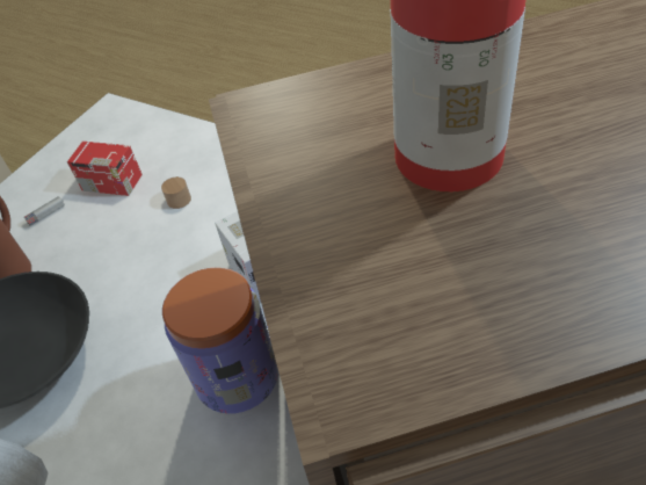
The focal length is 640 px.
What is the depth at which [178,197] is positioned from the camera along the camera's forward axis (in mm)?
798

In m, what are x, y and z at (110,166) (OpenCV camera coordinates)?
(-0.264, -0.094, 0.801)

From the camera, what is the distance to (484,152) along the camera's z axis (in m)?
0.32

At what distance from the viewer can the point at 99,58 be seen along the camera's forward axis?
270.4 cm

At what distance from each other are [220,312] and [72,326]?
0.803ft

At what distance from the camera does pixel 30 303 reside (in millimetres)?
714

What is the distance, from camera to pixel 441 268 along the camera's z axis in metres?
0.30

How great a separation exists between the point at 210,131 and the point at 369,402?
712 mm

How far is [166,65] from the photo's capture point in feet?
8.57

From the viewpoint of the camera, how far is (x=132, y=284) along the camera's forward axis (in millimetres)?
734

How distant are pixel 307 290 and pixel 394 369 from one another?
59 mm

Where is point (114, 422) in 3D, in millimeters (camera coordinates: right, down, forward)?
(-202, 175, 617)

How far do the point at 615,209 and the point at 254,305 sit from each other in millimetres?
322

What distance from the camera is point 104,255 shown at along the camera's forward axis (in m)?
0.77

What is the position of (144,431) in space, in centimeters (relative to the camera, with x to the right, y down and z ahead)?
(-17.1, 18.0, 60.8)

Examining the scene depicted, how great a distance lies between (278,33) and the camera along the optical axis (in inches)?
105.85
